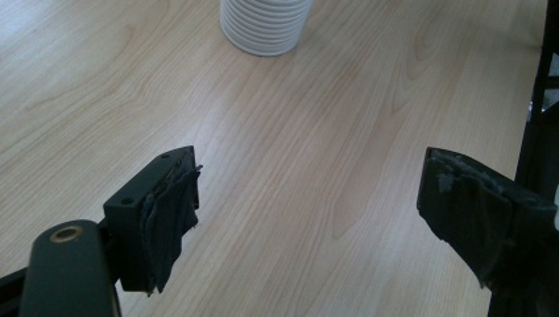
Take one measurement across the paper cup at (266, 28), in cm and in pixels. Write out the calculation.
Physical span ≈ 6.8 cm
Edges: (222, 28), (302, 28)
Apparent span = 302 - 222 = 80 px
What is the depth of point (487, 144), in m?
0.267
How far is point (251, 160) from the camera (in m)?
0.212
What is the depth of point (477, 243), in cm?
6.1
